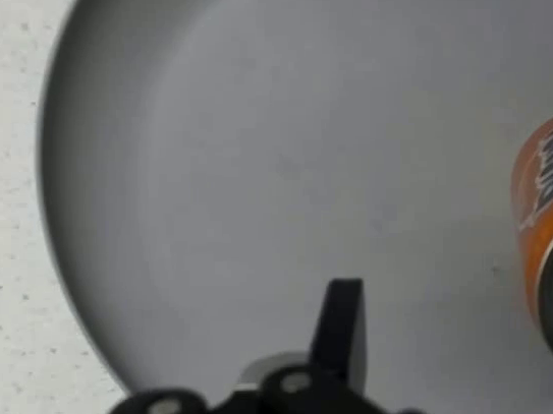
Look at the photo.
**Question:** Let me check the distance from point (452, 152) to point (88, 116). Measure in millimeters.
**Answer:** 135 millimeters.

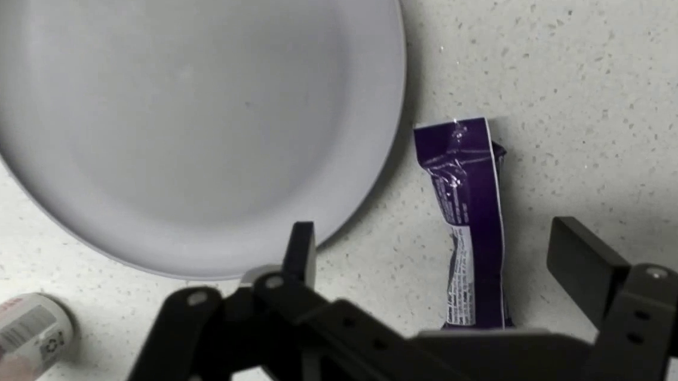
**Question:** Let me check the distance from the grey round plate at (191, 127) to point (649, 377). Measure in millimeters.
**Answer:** 259 millimeters.

